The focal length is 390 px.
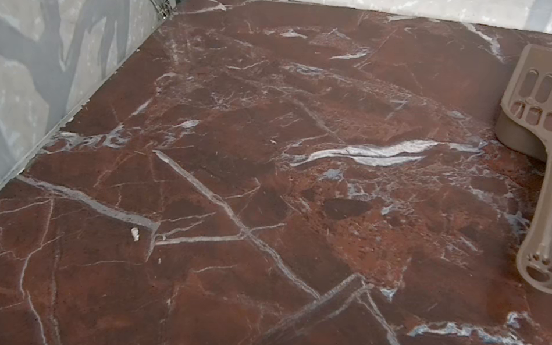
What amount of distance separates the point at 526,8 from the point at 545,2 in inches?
0.59

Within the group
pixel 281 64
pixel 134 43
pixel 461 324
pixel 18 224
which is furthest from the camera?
pixel 134 43

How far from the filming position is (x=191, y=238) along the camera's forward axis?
0.720ft

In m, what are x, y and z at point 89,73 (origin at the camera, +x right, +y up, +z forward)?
(-0.189, 0.094, 0.382)

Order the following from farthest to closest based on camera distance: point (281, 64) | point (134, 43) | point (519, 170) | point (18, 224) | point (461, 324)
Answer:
point (134, 43) → point (281, 64) → point (519, 170) → point (18, 224) → point (461, 324)

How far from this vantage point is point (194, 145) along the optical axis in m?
0.27

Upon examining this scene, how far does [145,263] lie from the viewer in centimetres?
20.9

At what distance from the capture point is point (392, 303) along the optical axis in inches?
7.78

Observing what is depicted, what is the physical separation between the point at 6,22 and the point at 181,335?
0.862 ft

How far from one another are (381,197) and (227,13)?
0.25 meters

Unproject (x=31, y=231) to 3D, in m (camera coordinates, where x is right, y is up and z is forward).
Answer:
(-0.142, -0.031, 0.221)

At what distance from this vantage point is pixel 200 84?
312 mm

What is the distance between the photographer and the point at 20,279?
201 millimetres

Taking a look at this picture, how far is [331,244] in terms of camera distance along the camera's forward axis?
219mm

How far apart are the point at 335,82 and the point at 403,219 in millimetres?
127

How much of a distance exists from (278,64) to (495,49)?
187 millimetres

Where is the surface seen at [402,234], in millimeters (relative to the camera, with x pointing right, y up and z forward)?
(69, -31, 223)

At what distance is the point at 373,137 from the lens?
27.3 cm

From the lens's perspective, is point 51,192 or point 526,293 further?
point 51,192

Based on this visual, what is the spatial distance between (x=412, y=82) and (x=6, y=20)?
318 mm

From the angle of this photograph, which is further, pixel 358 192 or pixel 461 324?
pixel 358 192

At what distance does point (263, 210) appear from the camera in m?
0.23

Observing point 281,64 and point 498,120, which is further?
point 281,64
